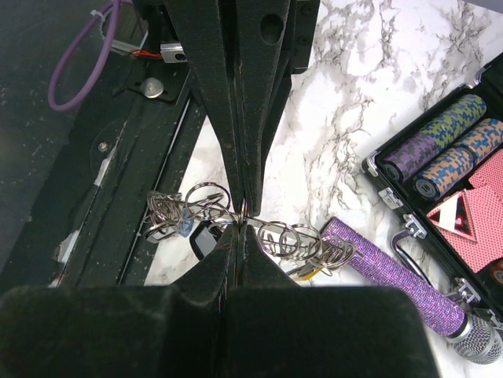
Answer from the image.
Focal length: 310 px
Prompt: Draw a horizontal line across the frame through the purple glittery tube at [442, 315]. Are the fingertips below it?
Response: No.

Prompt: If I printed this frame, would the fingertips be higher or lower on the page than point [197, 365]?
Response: Higher.

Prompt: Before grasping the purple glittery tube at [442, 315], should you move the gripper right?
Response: yes

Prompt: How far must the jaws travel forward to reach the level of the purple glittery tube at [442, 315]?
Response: Approx. 0.032 m.

